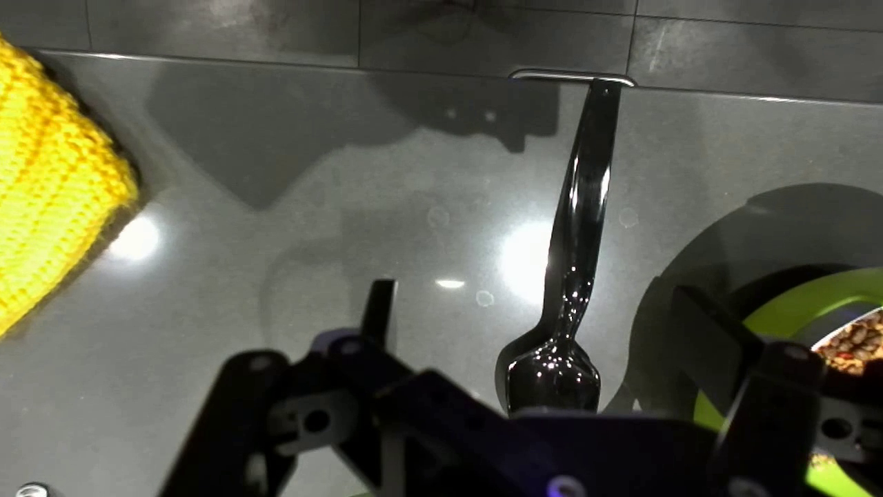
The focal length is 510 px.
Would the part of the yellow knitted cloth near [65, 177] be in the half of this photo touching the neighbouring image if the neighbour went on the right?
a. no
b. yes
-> a
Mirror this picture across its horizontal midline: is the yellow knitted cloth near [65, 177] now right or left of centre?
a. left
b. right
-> a
